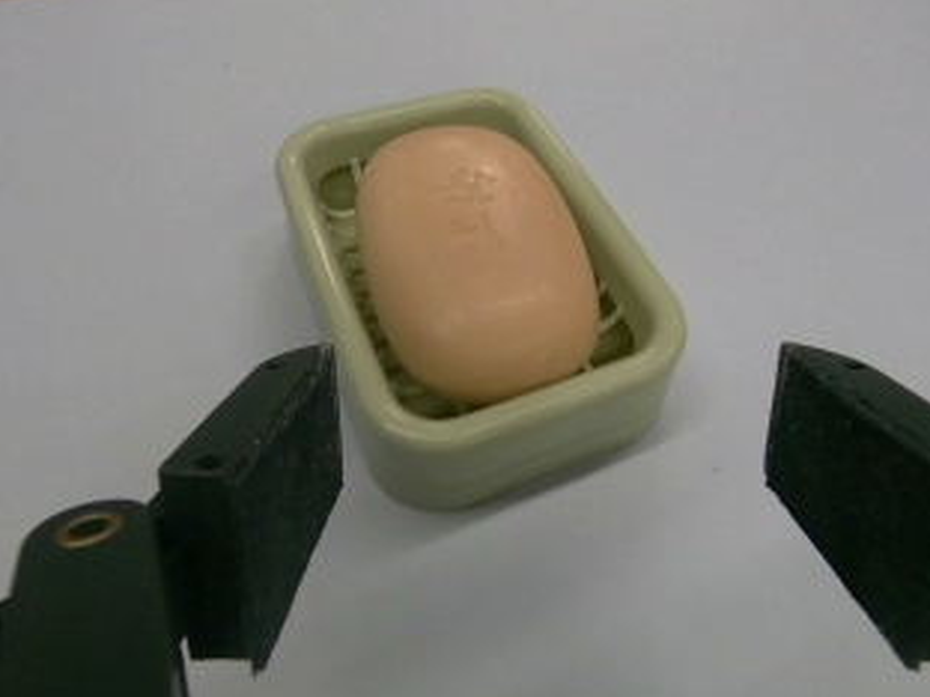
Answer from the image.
(1) Width across the soap, please. Measure in cm.
Solution: 5.6 cm or so.
(2) What's the depth to the soap, in cm?
Solution: About 15.6 cm from the camera.
